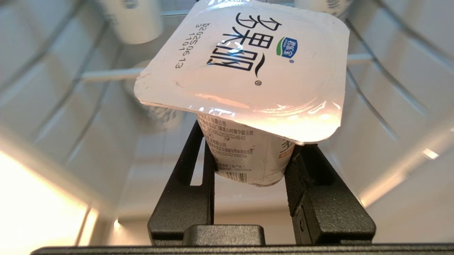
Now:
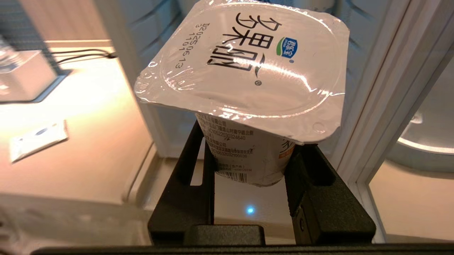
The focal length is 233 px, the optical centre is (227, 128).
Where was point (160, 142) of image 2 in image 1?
[98, 213]
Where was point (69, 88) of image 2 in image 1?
out of view
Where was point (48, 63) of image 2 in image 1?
out of view
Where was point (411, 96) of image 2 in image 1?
out of view
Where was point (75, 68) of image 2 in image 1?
out of view
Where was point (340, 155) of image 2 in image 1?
[380, 221]
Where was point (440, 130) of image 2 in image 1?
out of view
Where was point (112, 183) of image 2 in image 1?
out of view
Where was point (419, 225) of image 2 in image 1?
out of view
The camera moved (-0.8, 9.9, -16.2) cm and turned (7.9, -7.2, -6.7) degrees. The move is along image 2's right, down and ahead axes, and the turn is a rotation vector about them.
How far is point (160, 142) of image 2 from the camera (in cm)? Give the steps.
Same point in image 1: (98, 213)
Lens distortion: small
With the camera's turn undone = (98, 213) rotated by (-7.9, 7.2, 6.7) degrees = (117, 230)
Disparity in y = 230 − 142 = 88 px
Pixels from centre = 230 − 128 = 102 px
Depth = (focal length × move down − pixels from centre × move ahead) / disparity = (233 × 9.9 − 102 × (-16.2)) / 88 = (2306.7 − (-1652.4)) / 88 = 3959.1 / 88 = 45.0 cm
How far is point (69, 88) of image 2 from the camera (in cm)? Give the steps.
Same point in image 1: out of view, so can't triangulate
Depth by eye ≈ 74.9 cm
